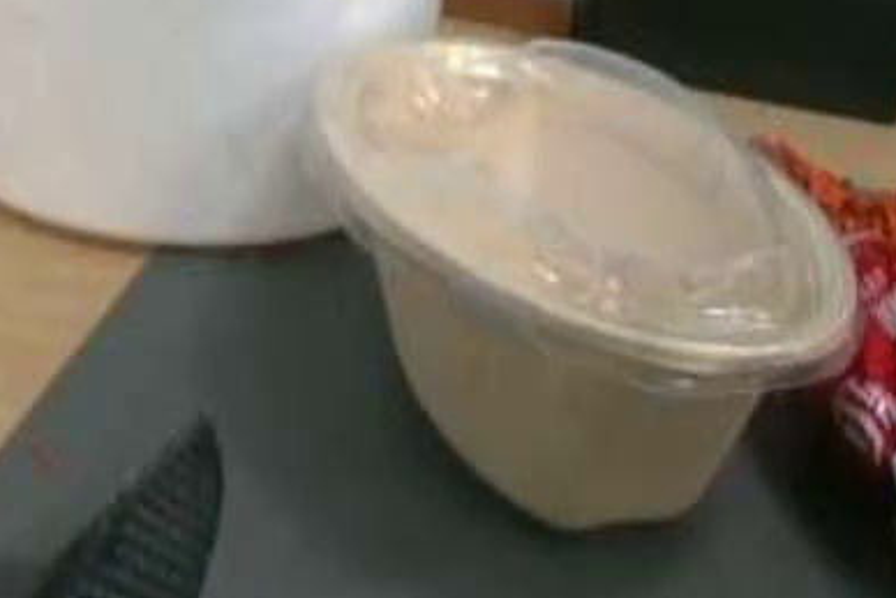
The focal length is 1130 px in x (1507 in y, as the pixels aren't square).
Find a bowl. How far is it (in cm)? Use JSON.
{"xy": [587, 275], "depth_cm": 26.8}
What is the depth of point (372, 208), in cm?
28.2
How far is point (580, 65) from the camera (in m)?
0.416
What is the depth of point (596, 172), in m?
0.395
